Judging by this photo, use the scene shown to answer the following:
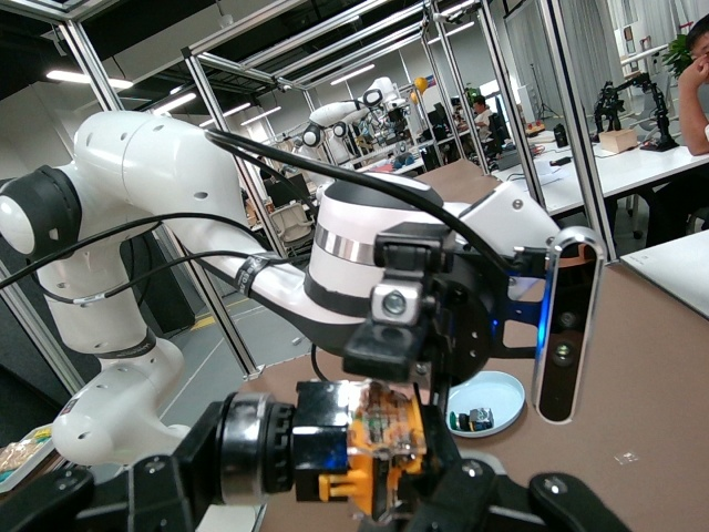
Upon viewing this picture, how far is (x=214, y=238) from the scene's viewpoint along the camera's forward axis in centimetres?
39.2

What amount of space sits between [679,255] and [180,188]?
1.22m

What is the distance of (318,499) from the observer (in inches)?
5.05

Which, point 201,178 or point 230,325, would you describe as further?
point 230,325

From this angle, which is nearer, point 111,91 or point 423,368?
point 423,368

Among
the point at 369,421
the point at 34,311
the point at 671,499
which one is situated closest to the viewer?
the point at 369,421

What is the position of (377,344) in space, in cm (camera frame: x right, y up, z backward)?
(0.7, -2.5, -14.3)

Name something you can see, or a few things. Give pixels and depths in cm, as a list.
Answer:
- orange switch (372, 449): 12.3 cm

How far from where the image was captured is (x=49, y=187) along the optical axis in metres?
0.45

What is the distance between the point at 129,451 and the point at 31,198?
387 mm

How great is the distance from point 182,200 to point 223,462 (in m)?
0.33

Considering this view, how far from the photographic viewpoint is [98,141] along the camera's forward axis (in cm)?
44.1

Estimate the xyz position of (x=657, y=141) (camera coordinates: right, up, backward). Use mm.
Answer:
(1410, 594, -1993)

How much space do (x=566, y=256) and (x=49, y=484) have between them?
0.659 ft

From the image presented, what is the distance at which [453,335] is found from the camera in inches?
8.59

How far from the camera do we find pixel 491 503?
0.10 meters

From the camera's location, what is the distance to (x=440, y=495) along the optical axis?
10.0cm

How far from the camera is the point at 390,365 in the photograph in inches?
5.30
